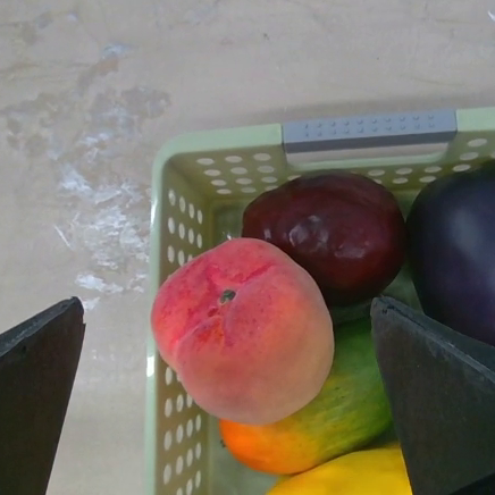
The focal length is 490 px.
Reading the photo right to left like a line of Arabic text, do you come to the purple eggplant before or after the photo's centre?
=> Before
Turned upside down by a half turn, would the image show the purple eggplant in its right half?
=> No
